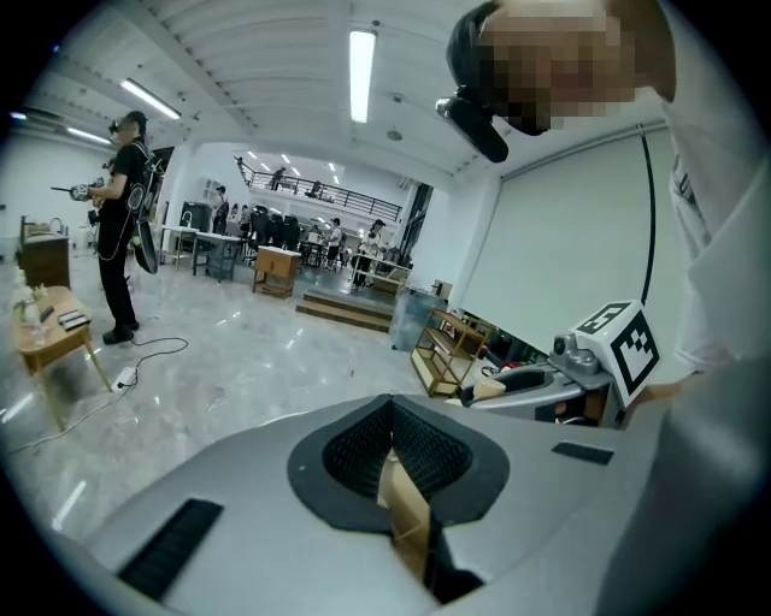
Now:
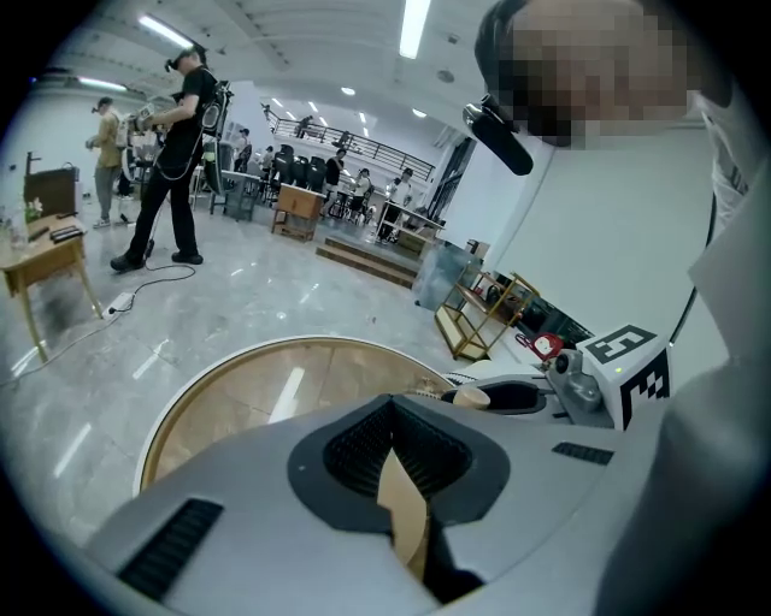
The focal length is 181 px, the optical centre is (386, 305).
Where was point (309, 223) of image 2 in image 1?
[287, 280]
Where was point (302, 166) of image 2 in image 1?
[277, 225]
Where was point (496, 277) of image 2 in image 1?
[462, 314]
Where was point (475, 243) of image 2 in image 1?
[439, 285]
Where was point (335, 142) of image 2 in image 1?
[308, 192]
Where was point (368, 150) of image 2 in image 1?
[338, 198]
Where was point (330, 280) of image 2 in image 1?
[311, 338]
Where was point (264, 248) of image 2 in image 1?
[247, 311]
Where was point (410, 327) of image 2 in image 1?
[387, 374]
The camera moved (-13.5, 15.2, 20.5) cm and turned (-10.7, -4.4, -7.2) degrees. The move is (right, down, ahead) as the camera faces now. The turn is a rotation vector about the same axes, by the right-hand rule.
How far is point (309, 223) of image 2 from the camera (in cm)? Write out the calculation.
Match in image 1: (287, 280)
Lens distortion: too large to triangulate
Depth by eye ≈ 247.0 cm
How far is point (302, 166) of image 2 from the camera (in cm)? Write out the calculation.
Match in image 1: (277, 225)
Lens distortion: too large to triangulate
Depth by eye ≈ 283.4 cm
